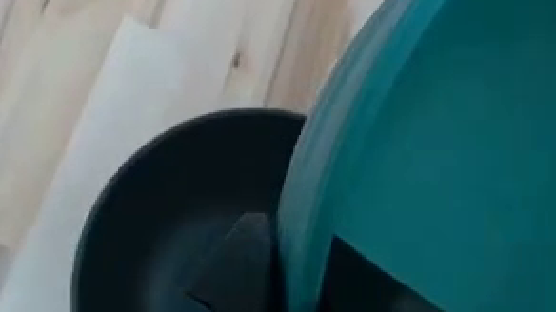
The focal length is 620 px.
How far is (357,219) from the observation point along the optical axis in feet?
0.40

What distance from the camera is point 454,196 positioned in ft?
0.44

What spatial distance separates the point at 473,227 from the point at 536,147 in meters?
0.02

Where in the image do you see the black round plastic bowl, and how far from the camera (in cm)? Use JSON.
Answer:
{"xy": [162, 242], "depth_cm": 26.6}

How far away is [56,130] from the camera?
326mm

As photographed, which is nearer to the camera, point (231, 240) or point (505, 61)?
point (231, 240)

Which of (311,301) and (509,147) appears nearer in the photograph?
(311,301)

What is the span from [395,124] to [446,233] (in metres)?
0.03

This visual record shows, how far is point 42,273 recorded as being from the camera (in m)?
0.30

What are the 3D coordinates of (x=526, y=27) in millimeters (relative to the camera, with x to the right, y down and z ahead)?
(49, -26, 128)

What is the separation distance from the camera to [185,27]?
0.37 m

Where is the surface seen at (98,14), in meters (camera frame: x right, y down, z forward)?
(-0.107, -0.084, 0.354)

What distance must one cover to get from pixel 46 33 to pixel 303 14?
16.1 centimetres

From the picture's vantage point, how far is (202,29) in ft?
1.22

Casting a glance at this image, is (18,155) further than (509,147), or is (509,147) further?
(18,155)

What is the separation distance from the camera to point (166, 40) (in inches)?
14.28

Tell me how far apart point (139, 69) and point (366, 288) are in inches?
11.70

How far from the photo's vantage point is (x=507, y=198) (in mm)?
141
